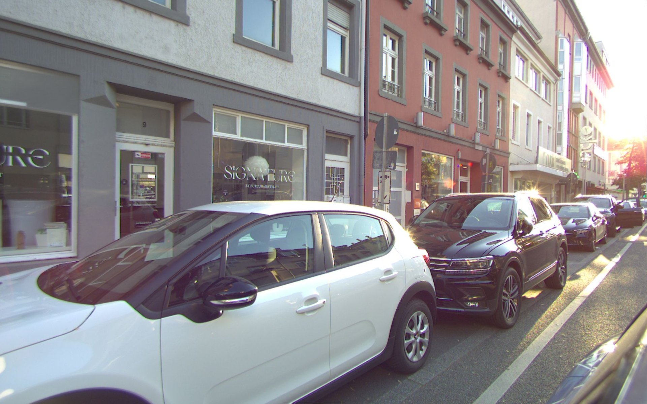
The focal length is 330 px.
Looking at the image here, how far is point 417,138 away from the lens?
11125 mm

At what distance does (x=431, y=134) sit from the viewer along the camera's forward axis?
460 inches

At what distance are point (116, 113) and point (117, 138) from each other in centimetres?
51

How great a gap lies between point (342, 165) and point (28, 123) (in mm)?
7488

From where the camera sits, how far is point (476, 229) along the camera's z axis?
171 inches

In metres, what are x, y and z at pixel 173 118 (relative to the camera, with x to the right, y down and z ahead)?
(-2.72, -1.43, 6.26)

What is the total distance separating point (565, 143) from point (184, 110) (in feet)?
89.3

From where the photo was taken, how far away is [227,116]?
6.81 metres

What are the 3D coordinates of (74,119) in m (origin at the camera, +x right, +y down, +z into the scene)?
(-3.52, -1.09, 4.82)

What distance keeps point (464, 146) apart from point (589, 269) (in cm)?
716

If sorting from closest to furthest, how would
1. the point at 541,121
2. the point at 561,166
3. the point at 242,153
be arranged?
the point at 242,153 → the point at 561,166 → the point at 541,121

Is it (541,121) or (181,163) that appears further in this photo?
(541,121)

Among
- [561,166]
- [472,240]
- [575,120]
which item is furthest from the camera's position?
[575,120]

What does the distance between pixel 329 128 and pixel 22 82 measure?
224 inches

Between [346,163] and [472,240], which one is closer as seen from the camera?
[472,240]

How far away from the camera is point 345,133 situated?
871 centimetres

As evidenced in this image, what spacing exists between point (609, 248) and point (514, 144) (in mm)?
8582

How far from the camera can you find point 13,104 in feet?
14.4

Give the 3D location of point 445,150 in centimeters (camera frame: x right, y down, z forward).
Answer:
(471, -172, 1246)

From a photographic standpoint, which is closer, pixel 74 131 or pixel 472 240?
pixel 472 240

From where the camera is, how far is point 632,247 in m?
10.3

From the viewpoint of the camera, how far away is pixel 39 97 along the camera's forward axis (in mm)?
4604

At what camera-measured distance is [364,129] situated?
9.02m
